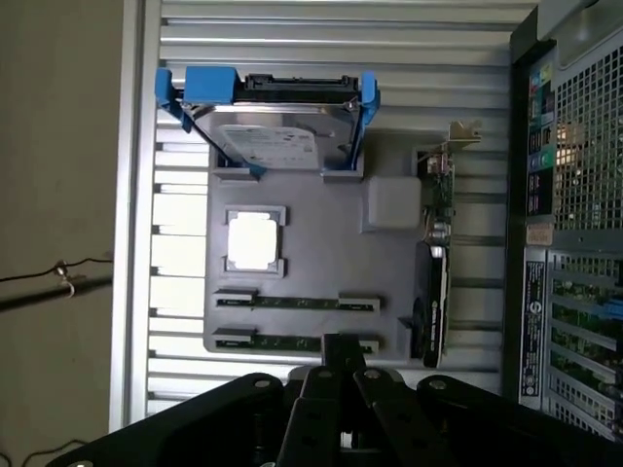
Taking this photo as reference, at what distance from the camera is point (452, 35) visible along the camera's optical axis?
35.4 centimetres

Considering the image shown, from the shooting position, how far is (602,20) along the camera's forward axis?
9.70 inches

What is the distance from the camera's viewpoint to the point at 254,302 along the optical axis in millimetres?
342

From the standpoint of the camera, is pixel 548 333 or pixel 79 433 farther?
pixel 79 433

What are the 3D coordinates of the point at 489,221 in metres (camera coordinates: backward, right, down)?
(-0.351, 0.164, -0.015)

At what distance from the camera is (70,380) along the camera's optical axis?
121.5cm

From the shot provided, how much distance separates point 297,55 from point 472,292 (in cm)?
27.6

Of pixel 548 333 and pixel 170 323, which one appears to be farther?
pixel 170 323

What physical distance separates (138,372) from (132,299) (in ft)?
0.230

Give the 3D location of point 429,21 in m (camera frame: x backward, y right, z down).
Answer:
(-0.355, 0.111, -0.202)

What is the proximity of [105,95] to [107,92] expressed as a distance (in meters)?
0.011

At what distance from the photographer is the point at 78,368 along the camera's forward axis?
1.212 m

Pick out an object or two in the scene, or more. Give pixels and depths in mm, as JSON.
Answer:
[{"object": "grey parts holder", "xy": [321, 253], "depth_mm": 351}, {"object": "tall green expansion card", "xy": [435, 281], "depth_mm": 275}, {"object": "blue caddy", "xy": [277, 126], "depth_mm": 232}, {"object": "CPU chip", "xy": [255, 240], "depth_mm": 340}]

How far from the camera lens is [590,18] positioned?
0.843 ft

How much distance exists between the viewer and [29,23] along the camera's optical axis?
1.217 meters

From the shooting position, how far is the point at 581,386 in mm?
283

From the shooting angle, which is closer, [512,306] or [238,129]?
[238,129]

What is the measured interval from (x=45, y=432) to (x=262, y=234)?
1360 mm
